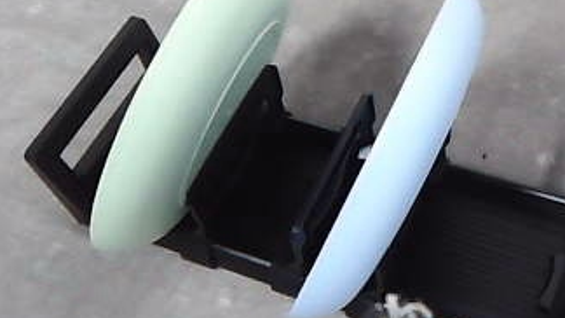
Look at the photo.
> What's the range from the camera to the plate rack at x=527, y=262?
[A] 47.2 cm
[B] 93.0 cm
[A] 47.2 cm
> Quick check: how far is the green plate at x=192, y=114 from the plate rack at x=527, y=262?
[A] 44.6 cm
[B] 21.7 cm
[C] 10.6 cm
[B] 21.7 cm
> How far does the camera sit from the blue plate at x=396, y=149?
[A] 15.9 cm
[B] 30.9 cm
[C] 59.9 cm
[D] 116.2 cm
[B] 30.9 cm
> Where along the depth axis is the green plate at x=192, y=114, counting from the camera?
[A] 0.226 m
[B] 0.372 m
[B] 0.372 m
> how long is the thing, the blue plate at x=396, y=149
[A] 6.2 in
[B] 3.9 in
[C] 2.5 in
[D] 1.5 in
[A] 6.2 in
